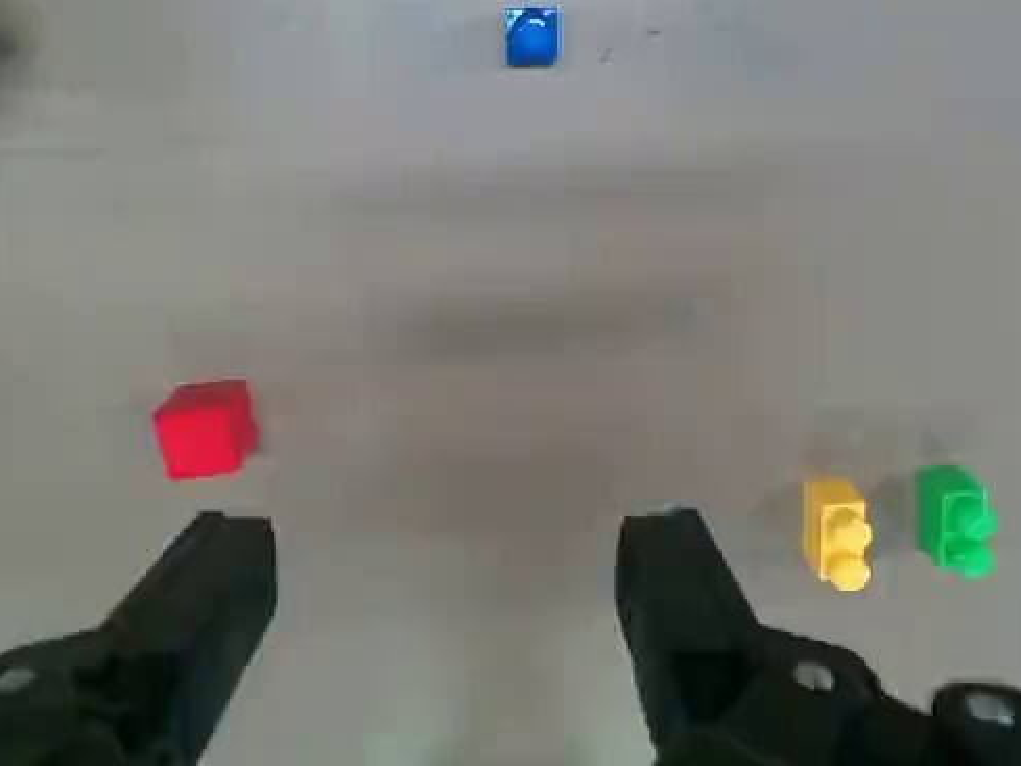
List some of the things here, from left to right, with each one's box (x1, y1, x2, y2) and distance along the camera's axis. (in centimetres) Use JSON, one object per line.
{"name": "red cube", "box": [152, 380, 259, 480], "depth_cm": 52.7}
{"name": "blue cube", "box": [505, 8, 560, 67], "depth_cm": 48.4}
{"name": "yellow toy brick", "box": [804, 478, 873, 591], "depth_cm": 56.1}
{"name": "green toy brick", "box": [917, 465, 996, 578], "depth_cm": 56.6}

